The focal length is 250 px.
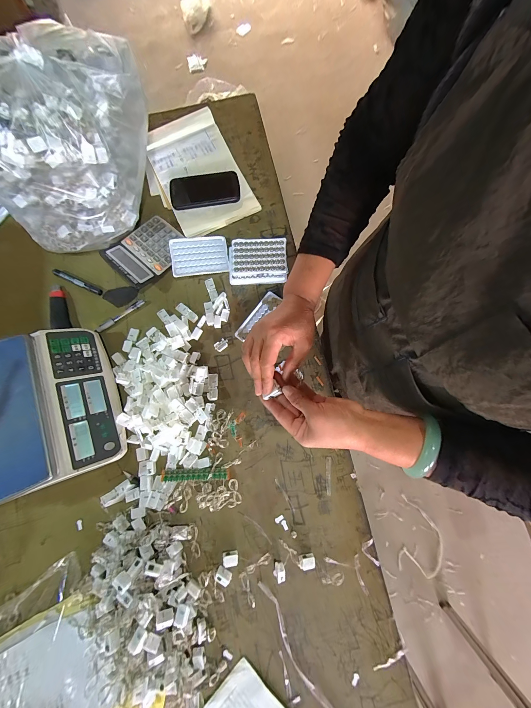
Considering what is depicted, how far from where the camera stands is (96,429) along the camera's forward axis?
47.5 cm

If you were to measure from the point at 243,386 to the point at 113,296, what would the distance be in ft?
1.21

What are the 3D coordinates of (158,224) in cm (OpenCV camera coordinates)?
(-25.8, -31.3, 61.0)

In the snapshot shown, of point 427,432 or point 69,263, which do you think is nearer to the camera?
point 427,432

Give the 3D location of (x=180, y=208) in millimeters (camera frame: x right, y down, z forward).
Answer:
(-206, -354, 618)

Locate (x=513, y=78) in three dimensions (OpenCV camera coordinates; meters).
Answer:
(0.130, -0.144, 0.133)

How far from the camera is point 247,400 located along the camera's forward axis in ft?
1.75

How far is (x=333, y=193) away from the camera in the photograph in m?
0.33

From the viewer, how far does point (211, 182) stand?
628mm

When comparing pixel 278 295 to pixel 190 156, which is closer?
pixel 278 295

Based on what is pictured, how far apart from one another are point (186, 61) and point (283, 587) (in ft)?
9.33

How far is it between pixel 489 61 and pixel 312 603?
0.69 m

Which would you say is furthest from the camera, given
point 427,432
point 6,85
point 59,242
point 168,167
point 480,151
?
point 168,167

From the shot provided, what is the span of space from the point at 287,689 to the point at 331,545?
23.4 cm

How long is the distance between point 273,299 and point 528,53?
0.46 metres

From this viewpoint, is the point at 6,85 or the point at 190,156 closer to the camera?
the point at 6,85

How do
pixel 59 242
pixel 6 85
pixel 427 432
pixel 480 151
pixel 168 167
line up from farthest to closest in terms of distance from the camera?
pixel 168 167 > pixel 59 242 > pixel 6 85 > pixel 427 432 > pixel 480 151

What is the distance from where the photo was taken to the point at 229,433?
0.52 meters

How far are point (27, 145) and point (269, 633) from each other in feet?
2.96

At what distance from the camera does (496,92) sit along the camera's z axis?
14.0cm

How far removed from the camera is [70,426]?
1.492 feet

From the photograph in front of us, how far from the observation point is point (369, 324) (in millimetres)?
337

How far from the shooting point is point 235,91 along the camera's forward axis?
142.7 centimetres
